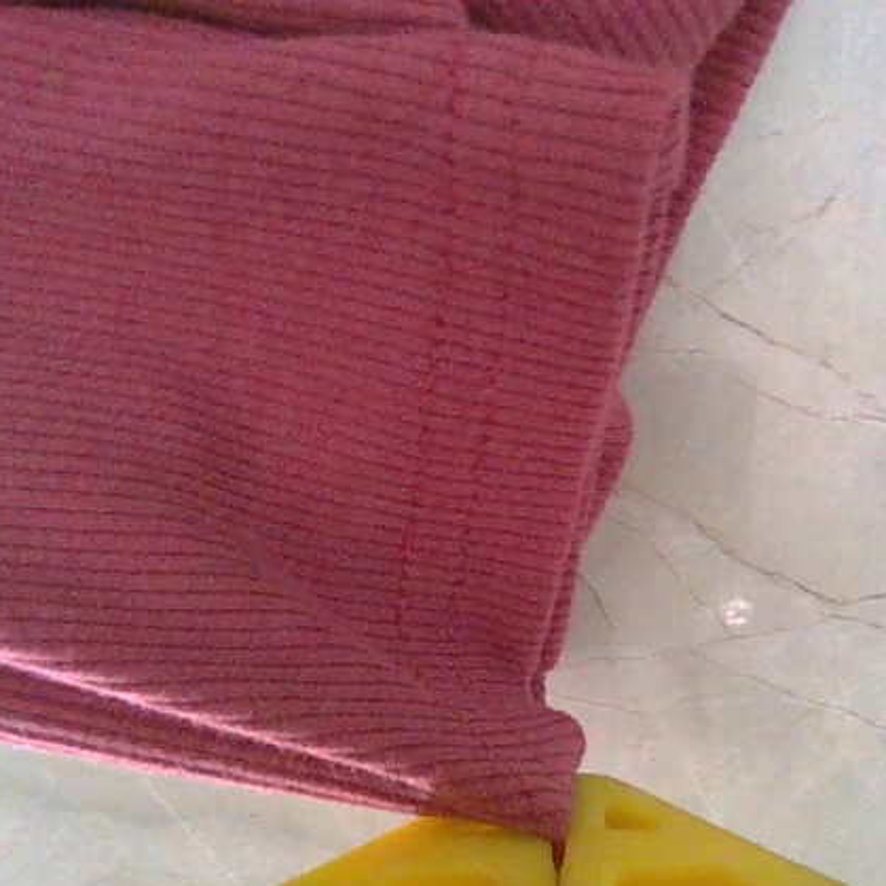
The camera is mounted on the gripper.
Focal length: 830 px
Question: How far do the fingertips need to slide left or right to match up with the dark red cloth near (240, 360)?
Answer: left by 3.0 centimeters

